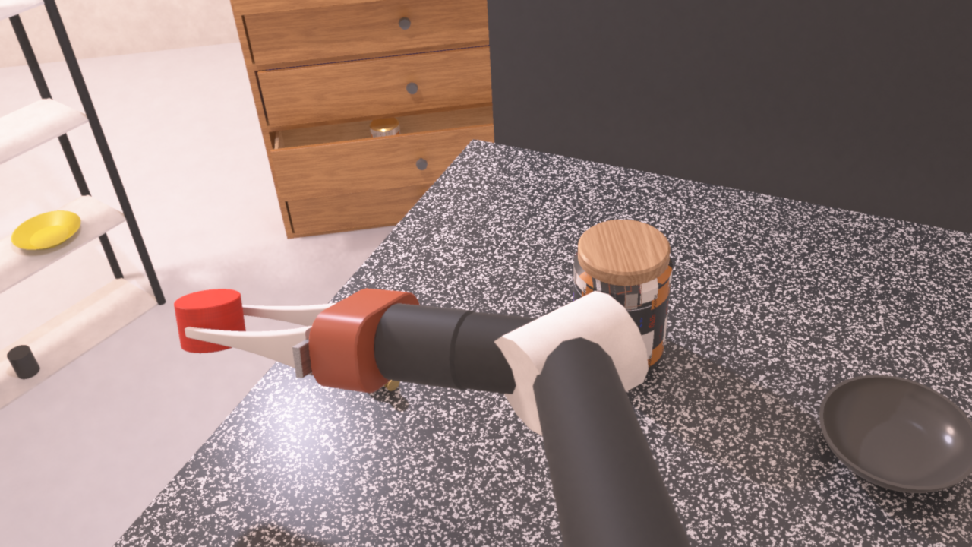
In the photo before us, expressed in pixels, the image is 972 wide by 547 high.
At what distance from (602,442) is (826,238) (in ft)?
2.071

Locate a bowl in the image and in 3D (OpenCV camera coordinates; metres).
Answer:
(897, 433), at (0.344, 0.134, 0.733)

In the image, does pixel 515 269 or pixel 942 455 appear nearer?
pixel 942 455

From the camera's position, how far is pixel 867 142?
102.3 centimetres

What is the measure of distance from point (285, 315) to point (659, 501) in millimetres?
398

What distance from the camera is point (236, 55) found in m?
3.226

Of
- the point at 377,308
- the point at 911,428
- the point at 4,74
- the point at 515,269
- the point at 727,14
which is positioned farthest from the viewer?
the point at 4,74

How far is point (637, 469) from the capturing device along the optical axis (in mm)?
395

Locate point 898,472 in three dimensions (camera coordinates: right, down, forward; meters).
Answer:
(0.331, 0.159, 0.702)

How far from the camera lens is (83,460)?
1.761m

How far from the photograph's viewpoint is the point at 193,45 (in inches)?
130.08

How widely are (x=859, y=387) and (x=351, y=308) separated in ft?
1.452

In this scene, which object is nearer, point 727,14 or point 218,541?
point 218,541

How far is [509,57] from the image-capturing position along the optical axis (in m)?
1.158

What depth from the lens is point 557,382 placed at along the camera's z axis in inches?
19.28

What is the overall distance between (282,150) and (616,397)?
1709mm

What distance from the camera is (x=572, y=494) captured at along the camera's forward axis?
39.3 centimetres

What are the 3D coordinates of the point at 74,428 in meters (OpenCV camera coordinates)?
(-0.857, 0.324, 1.828)
